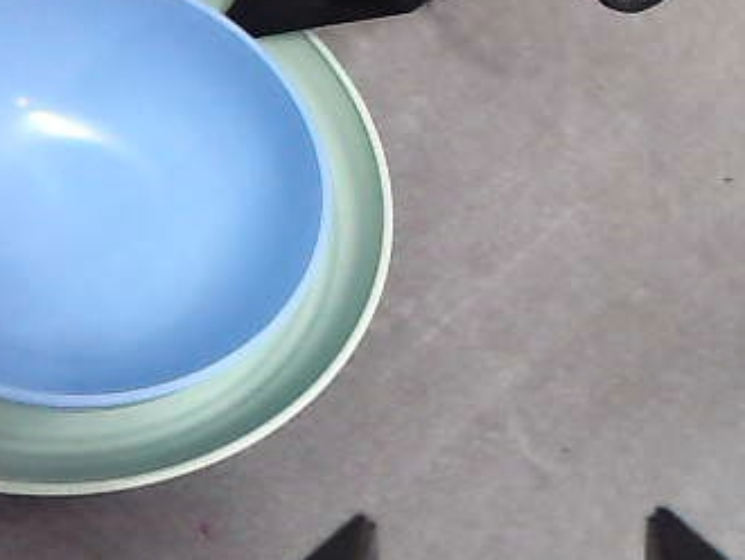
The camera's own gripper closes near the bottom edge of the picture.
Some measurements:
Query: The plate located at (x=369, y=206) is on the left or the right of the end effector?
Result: Pretty sure it's left.
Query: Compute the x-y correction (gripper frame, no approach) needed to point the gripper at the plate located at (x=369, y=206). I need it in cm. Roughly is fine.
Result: It's 5 cm left and 2 cm down in the gripper's frame.
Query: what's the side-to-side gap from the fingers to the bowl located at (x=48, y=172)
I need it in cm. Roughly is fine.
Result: I'd say 15 cm left.
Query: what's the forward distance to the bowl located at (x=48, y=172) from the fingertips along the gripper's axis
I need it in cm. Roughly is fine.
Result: 22 cm ahead.
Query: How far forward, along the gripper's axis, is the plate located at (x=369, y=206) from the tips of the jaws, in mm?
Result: Roughly 235 mm ahead of the tips.
